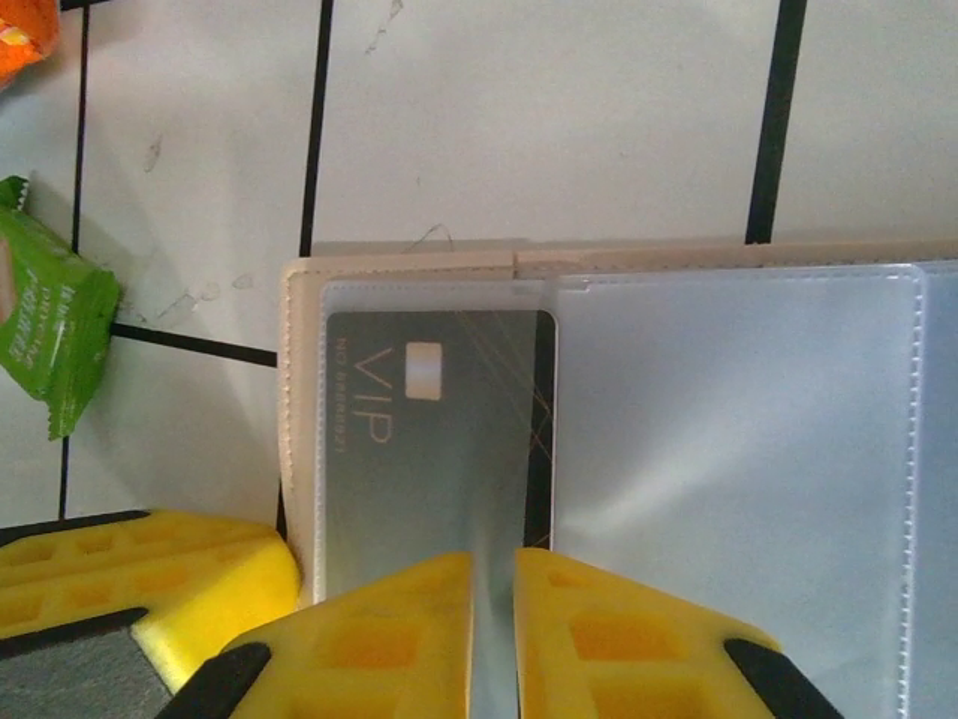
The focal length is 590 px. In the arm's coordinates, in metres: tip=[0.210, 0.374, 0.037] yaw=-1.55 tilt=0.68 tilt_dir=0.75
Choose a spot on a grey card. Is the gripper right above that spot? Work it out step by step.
Grey card: at (434, 448)
Spot straight below the gripper: (536, 554)
Offset right in the image ≈ -0.022 m
Offset up in the image ≈ 0.019 m
Image right, in the arm's axes = (cos(yaw), sin(yaw)) = (cos(-1.55), sin(-1.55)) = (0.021, -1.000)
Image up, in the arm's axes = (-sin(yaw), cos(yaw)) = (1.000, 0.021)
Move = offset right * image right + offset up * image up = -0.022 * (0.021, -1.000) + 0.019 * (1.000, 0.021) = (0.019, 0.022) m
Goal = tip + move = (0.210, 0.374) + (0.019, 0.022) = (0.229, 0.396) m
Distance to move = sqrt(0.019^2 + 0.022^2) = 0.029 m
Lined up (within 0.02 m)? 0.029 >= 0.02, so no
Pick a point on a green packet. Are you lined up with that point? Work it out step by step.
Green packet: at (51, 339)
Spot straight below the gripper: (536, 554)
Offset right in the image ≈ -0.146 m
Offset up in the image ≈ 0.047 m
Image right, in the arm's axes = (cos(yaw), sin(yaw)) = (cos(-1.55), sin(-1.55)) = (0.021, -1.000)
Image up, in the arm's axes = (-sin(yaw), cos(yaw)) = (1.000, 0.021)
Move = offset right * image right + offset up * image up = -0.146 * (0.021, -1.000) + 0.047 * (1.000, 0.021) = (0.044, 0.147) m
Goal = tip + move = (0.210, 0.374) + (0.044, 0.147) = (0.254, 0.521) m
Distance to move = sqrt(0.044^2 + 0.147^2) = 0.153 m
Lined up (within 0.02 m)? 0.153 >= 0.02, so no
